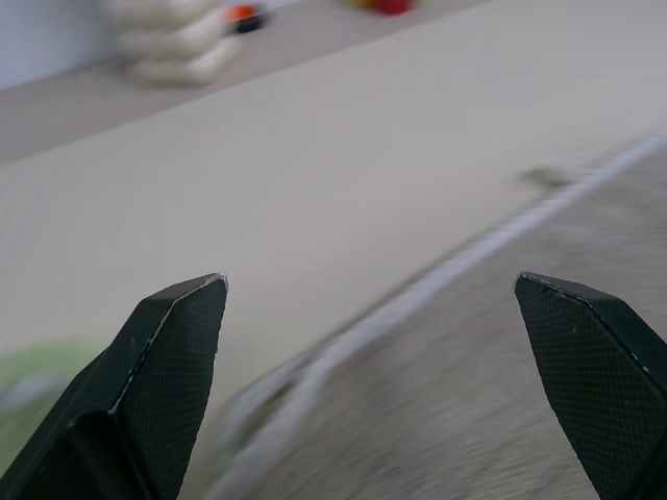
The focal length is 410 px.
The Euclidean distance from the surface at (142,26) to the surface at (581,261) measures 40cm.
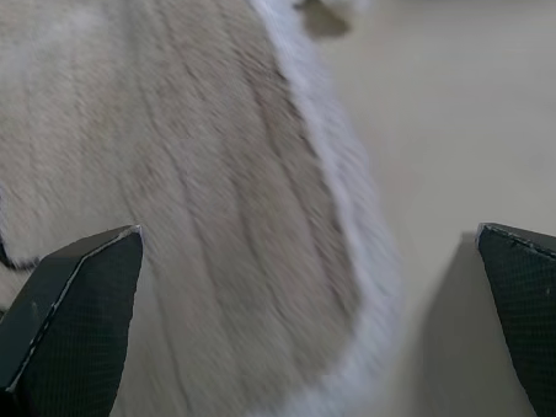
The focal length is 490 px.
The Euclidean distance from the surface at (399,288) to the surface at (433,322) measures 1cm.
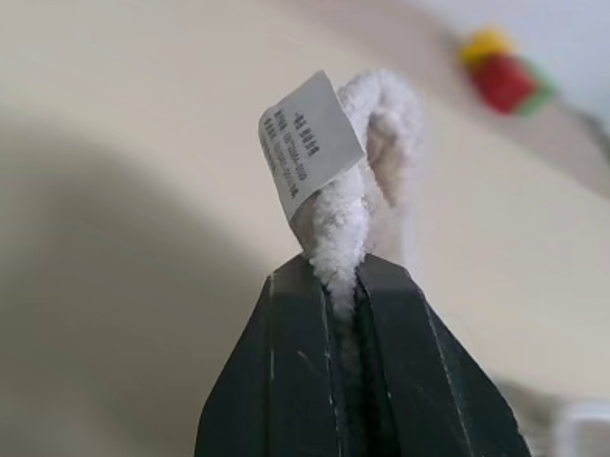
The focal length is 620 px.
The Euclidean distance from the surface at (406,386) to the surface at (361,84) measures 6cm.
